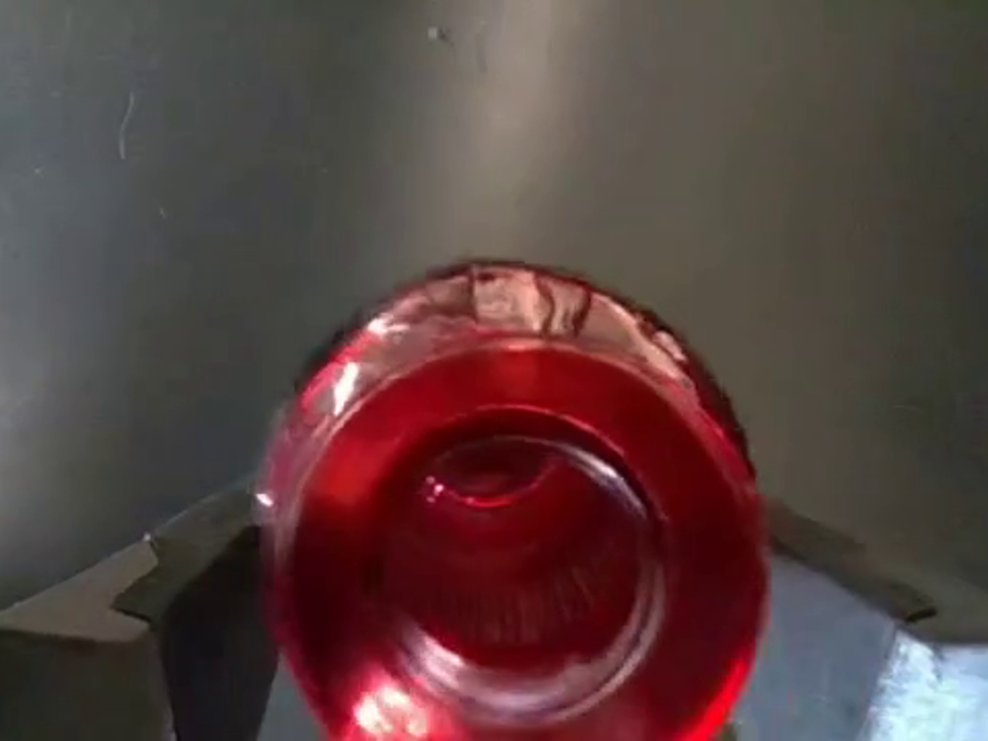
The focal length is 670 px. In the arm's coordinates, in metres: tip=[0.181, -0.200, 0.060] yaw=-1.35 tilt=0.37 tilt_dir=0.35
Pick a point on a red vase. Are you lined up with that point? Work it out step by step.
Red vase: pixel (513, 513)
Where the gripper would land: (492, 493)
Error right in the image ≈ 0.001 m
Error up in the image ≈ 0.002 m
Image right, in the arm's axes = (cos(yaw), sin(yaw)) = (cos(-1.35), sin(-1.35)) = (0.219, -0.976)
Image up, in the arm's axes = (-sin(yaw), cos(yaw)) = (0.976, 0.219)
Move = error right × image right + error up × image up = 0.001 × (0.219, -0.976) + 0.002 × (0.976, 0.219) = (0.002, -0.001) m
Goal = tip + move = (0.181, -0.200) + (0.002, -0.001) = (0.183, -0.201) m
Distance to move = √(0.002² + (-0.001)²) = 0.002 m
Lined up (within 0.02 m)? 0.002 < 0.02, so yes
